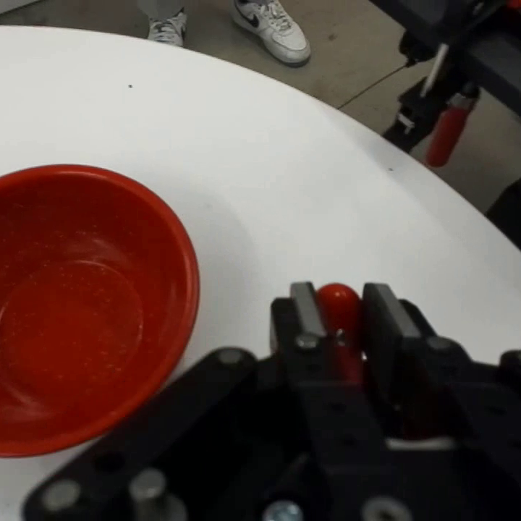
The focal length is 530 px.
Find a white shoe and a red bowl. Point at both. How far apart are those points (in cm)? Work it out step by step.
White shoe: pixel (165, 30), depth ≈ 140.4 cm
Red bowl: pixel (40, 305), depth ≈ 33.3 cm
Offset in the image plane ≈ 64.3 cm
Depth offset = 140.4 - 33.3 = 107.1 cm
Straight-line distance = sqrt(offset in the image plane^2 + depth offset^2) = sqrt(64.3^2 + 107.1^2) = 124.9 cm
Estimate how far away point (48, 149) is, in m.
0.394
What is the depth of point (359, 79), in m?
1.447
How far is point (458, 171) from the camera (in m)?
1.279
